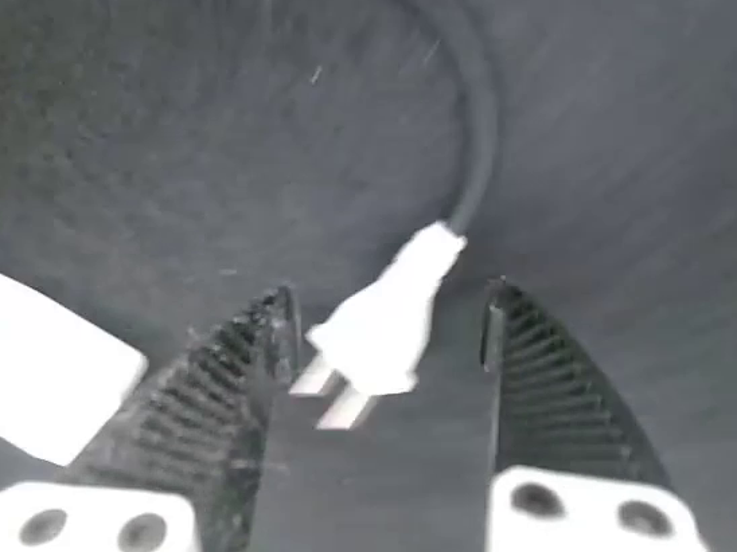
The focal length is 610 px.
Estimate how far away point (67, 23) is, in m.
0.124
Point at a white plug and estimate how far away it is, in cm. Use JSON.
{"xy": [381, 333], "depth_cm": 14.0}
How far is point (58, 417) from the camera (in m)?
0.148
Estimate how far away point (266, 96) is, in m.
0.129
